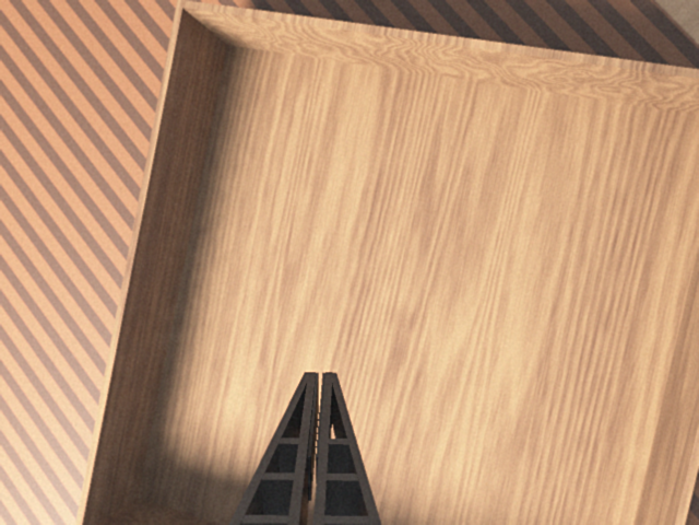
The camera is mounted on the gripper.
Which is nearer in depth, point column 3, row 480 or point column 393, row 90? Point column 393, row 90.
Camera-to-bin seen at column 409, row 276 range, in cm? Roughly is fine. 31 cm.
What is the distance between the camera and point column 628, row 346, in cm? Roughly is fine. 29 cm.
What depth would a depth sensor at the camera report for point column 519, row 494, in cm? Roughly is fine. 30 cm.
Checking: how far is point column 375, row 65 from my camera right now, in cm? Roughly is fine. 31 cm.
